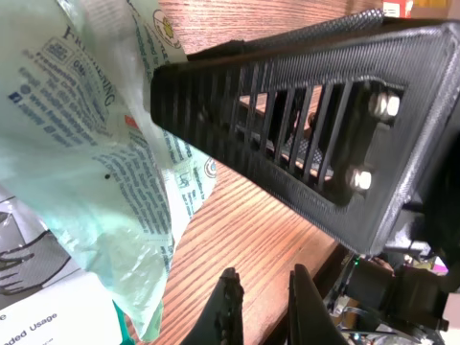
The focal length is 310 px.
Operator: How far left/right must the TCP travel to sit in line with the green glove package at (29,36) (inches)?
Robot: Left 2.9 inches.
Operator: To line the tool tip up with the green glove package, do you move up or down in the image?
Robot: Up.
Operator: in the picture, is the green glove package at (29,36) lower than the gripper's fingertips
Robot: No.
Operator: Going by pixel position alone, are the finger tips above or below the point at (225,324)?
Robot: Above.
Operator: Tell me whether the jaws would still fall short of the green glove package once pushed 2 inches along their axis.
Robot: No.
